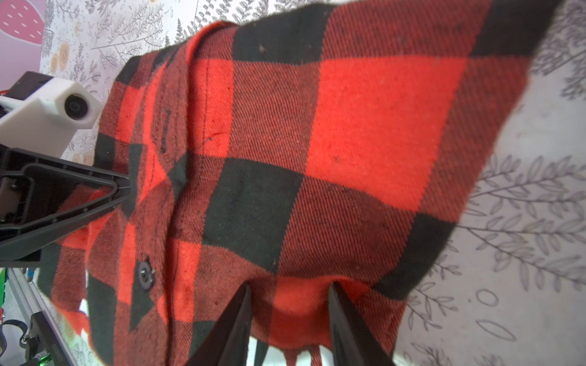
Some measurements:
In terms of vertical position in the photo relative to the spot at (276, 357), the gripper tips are further up.
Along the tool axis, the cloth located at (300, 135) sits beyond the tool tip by 2.6 centimeters.
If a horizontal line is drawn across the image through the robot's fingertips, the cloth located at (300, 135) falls above it.
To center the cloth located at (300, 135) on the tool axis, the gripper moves 0.6 centimeters right and 6.3 centimeters up.
